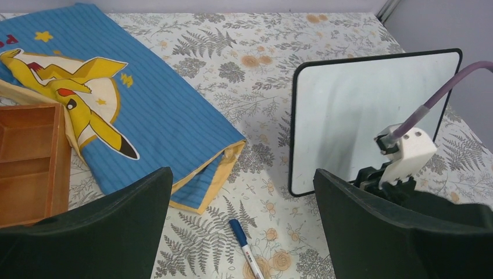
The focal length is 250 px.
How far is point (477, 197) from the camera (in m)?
0.511
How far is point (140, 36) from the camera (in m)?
0.536
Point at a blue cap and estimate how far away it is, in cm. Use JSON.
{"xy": [235, 225], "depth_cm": 37.0}
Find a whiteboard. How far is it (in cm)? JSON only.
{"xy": [358, 95], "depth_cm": 36.2}
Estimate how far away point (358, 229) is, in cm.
9.2
